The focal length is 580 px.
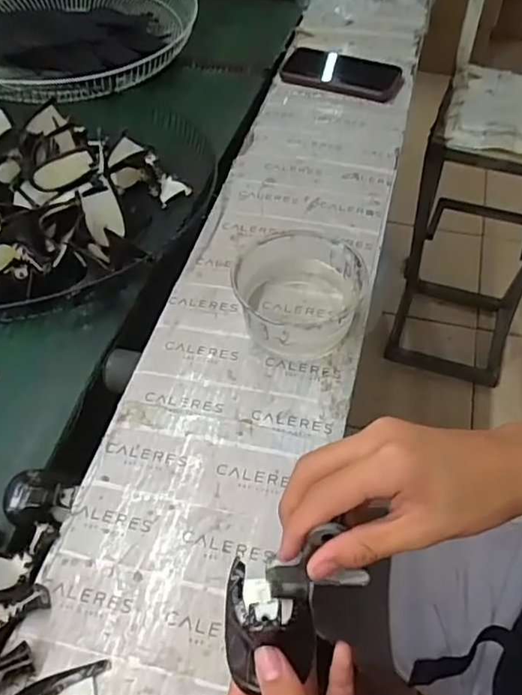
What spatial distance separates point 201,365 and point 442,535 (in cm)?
28.3

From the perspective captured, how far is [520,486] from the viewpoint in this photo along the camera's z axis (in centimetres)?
30.7

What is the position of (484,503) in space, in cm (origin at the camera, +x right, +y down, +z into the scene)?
(11.9, 8.3, 30.3)

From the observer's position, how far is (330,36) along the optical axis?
2.964ft

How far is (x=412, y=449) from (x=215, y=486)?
207mm

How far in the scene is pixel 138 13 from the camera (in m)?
1.01

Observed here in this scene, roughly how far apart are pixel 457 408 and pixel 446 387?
5.9 centimetres

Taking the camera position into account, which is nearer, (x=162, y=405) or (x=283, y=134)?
(x=162, y=405)

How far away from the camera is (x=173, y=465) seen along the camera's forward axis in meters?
0.47

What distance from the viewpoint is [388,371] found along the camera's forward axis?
1526 mm

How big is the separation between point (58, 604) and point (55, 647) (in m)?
0.03

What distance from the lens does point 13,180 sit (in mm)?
649

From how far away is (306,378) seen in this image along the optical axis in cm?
51.5

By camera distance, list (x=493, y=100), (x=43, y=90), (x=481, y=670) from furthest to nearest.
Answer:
(x=493, y=100) → (x=43, y=90) → (x=481, y=670)

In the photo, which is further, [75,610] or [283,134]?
[283,134]

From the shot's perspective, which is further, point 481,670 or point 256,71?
point 256,71

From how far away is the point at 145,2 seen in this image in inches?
40.62

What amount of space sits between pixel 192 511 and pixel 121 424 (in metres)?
0.10

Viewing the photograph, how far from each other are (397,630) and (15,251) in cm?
53.3

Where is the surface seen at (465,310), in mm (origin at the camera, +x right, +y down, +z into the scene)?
(580, -106, 1618)

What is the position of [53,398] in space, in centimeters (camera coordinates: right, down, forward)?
(-19.1, 4.7, 54.1)

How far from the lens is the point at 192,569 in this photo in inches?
16.55

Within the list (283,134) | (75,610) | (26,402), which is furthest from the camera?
(283,134)
